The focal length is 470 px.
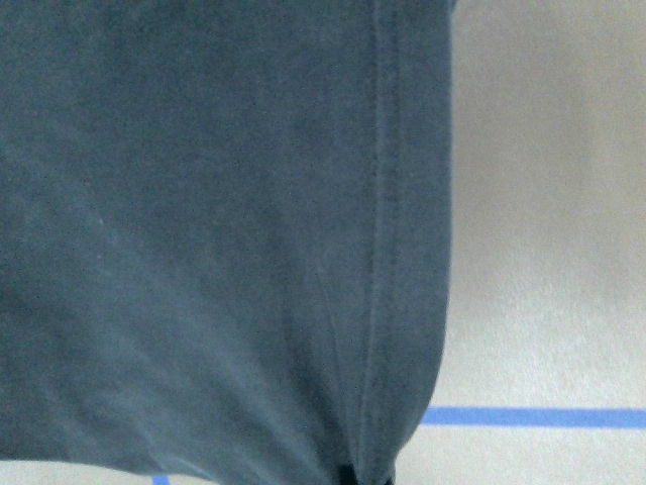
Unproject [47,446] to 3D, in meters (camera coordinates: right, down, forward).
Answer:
(-0.154, 0.114, 0.259)

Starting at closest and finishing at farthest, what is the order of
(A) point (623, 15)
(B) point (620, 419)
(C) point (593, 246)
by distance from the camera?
(A) point (623, 15)
(C) point (593, 246)
(B) point (620, 419)

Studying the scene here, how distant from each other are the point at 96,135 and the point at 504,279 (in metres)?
0.185

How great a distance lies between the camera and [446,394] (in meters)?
0.209

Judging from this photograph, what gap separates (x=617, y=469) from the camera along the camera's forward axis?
208mm

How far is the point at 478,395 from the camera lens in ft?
0.679

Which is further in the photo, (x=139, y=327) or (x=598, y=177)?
(x=139, y=327)

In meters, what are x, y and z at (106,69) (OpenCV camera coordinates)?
(-0.092, -0.073, 0.197)

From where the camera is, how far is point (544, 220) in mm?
179

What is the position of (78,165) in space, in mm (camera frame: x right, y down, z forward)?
(-112, -34, 212)

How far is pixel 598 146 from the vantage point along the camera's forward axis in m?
0.168

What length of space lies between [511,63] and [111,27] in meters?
0.157

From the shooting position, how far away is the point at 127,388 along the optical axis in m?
0.239

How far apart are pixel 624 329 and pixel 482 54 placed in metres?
0.124

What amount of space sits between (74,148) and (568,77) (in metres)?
0.204

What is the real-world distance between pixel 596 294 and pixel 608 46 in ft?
0.303

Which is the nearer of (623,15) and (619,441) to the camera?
(623,15)

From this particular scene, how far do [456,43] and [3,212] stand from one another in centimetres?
22.0

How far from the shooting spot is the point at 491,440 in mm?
213

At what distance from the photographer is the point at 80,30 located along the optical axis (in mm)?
193

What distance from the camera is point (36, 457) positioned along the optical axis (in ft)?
0.859

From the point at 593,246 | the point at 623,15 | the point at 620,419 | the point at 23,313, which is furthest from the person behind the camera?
the point at 23,313

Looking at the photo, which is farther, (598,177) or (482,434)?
(482,434)
